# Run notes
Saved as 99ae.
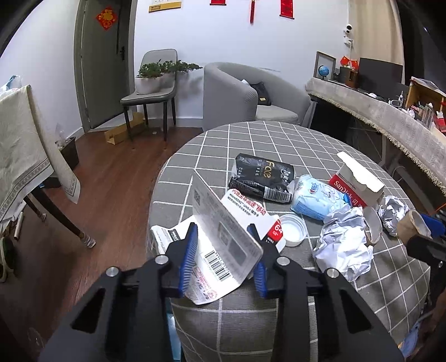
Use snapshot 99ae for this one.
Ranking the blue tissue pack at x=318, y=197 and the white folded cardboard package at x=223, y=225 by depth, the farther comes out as the blue tissue pack.
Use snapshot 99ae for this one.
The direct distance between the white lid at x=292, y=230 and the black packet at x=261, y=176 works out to 0.07 metres.
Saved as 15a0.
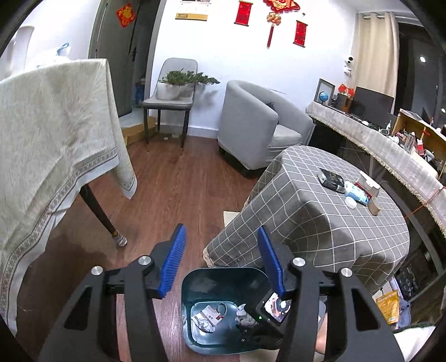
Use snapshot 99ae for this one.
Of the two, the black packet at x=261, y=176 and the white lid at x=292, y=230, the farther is the black packet.
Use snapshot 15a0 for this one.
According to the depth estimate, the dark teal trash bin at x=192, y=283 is 0.41 metres from the camera.
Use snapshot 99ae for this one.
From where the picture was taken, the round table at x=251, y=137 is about 0.31 metres away.
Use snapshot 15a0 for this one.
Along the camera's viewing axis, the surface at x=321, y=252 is 0.25 metres out.
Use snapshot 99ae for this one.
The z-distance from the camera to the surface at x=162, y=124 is 1.63 metres.
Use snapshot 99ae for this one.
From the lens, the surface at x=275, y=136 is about 0.32 metres away.
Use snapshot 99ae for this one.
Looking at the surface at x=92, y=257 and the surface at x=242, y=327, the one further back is the surface at x=92, y=257.
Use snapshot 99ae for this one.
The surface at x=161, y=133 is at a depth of 1.54 metres.
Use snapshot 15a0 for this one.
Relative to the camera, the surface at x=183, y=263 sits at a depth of 0.67 metres.
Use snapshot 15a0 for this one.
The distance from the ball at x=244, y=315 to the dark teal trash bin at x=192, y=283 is 0.18 metres.
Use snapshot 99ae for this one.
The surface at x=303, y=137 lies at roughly 0.34 metres from the camera.
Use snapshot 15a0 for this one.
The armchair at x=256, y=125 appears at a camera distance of 1.05 metres.
